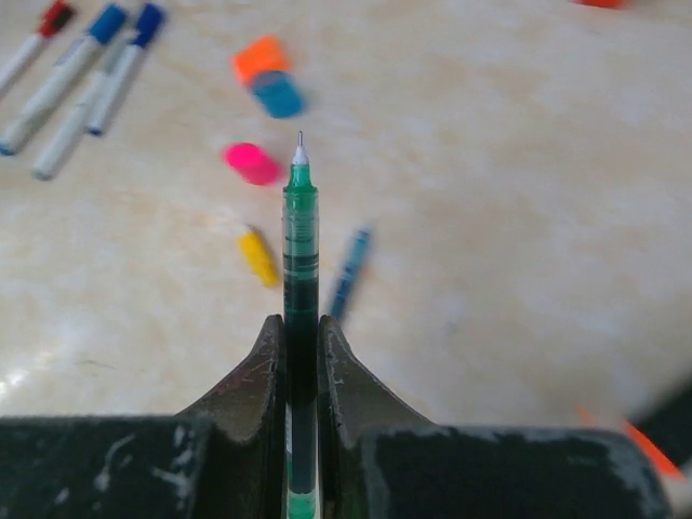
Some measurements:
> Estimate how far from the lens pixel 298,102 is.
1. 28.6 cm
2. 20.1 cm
1
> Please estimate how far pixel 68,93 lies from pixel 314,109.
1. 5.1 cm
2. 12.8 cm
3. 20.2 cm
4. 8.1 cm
3
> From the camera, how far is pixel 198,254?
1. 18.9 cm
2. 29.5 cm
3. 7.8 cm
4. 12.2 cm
2
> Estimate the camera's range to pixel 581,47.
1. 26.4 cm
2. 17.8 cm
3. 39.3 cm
1
